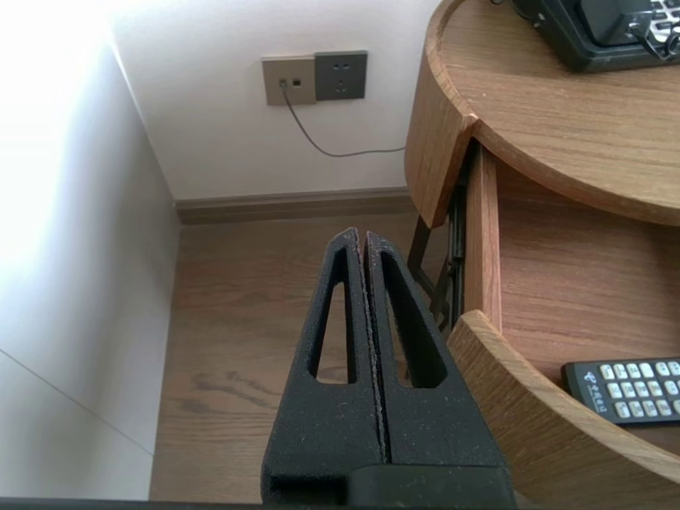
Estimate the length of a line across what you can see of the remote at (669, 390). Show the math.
True size ≈ 4.9 cm
Edge pixels: (668, 358), (671, 421)
Size in pixels = √((671 − 668)² + (421 − 358)²) = 63 px
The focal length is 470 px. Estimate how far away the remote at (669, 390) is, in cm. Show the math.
Distance from the camera = focal length × true size ÷ size in pixels = 470 × 4.9 ÷ 63 = 36.6 cm
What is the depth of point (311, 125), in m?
0.859
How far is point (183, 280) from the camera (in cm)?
94.2
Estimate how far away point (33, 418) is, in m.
0.454
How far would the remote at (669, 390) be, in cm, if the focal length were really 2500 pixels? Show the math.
Distance from the camera = focal length × true size ÷ size in pixels = 2500 × 4.9 ÷ 63 = 194.4 cm
